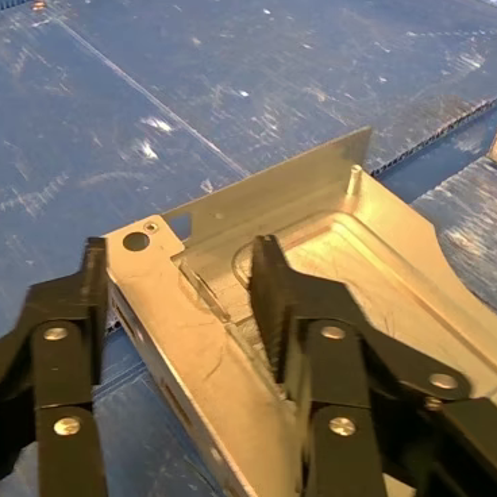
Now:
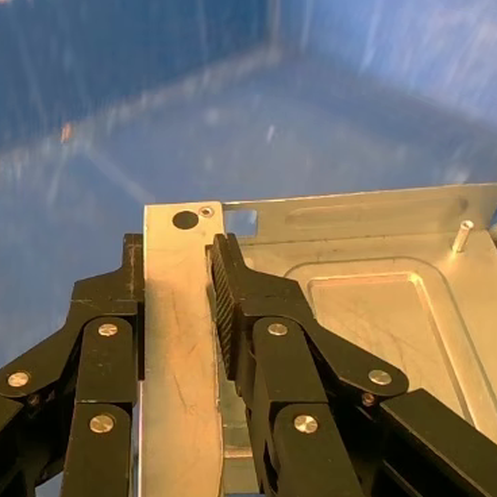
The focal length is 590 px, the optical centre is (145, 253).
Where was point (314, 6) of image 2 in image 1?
out of view
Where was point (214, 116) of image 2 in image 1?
out of view
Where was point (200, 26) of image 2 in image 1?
out of view
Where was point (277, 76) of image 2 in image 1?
out of view
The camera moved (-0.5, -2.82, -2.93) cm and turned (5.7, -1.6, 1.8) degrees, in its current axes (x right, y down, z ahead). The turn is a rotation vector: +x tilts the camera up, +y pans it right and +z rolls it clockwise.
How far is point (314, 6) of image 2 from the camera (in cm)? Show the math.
In image 1: out of view, so can't triangulate
Depth by eye ≈ 42.7 cm
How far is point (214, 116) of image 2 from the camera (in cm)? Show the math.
In image 1: out of view, so can't triangulate
Depth by eye ≈ 38.7 cm
